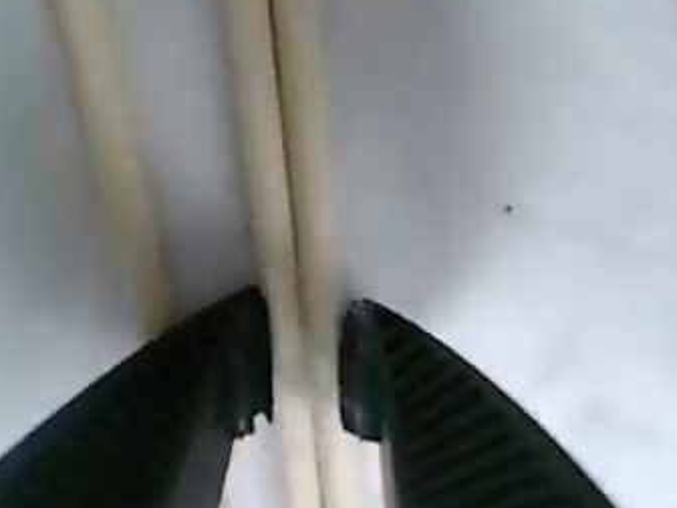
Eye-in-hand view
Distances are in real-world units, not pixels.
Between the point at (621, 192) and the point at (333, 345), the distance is 4.6 cm.
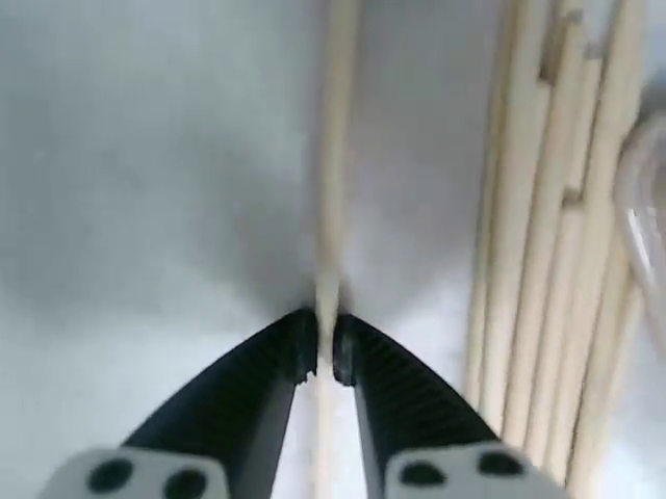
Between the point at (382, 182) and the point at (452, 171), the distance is 1.7 cm.
